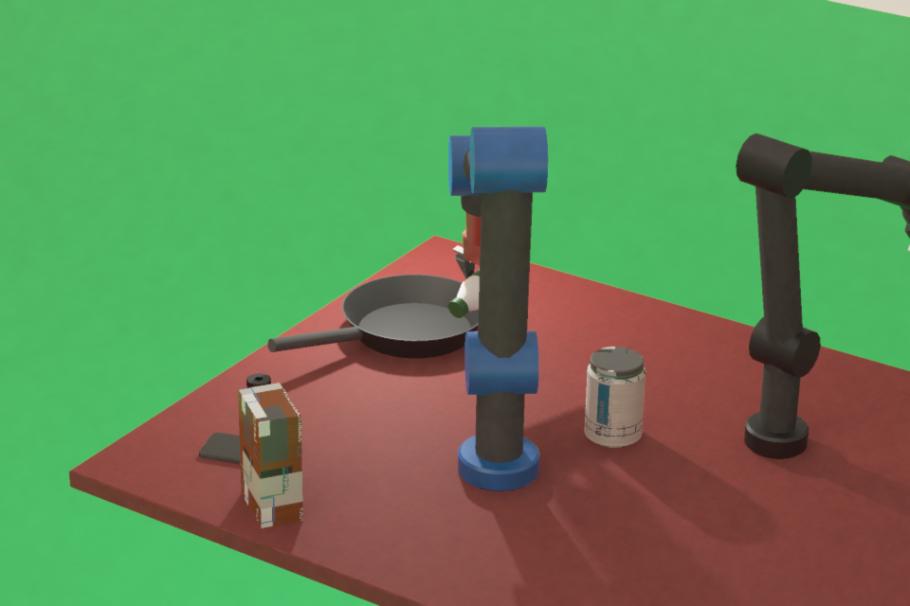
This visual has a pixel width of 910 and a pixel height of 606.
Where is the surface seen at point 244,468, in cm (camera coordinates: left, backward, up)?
(30.0, -314.9, -23.5)

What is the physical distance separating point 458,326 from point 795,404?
2.071 feet

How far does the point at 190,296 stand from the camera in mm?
5682

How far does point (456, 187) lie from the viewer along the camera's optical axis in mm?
3266

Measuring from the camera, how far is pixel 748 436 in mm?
3313

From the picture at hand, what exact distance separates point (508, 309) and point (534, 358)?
0.089m

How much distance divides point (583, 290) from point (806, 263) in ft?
7.353

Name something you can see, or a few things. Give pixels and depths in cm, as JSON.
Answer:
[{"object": "jar", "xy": [614, 397], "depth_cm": 327.4}, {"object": "pan", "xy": [396, 318], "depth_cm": 367.7}]

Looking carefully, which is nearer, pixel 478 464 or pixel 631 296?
pixel 478 464

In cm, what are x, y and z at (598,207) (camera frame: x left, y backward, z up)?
(-40.3, -621.5, 26.7)

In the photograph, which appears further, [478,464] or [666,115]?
[666,115]

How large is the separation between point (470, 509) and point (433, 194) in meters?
3.178

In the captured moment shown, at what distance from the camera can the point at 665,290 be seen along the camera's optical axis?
5.759m

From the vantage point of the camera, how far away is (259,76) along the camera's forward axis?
23.238 feet

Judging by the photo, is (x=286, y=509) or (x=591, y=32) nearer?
(x=286, y=509)

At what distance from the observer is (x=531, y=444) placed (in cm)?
325.7

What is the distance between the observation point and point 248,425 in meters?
3.083

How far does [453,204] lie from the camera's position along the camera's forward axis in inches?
244.97
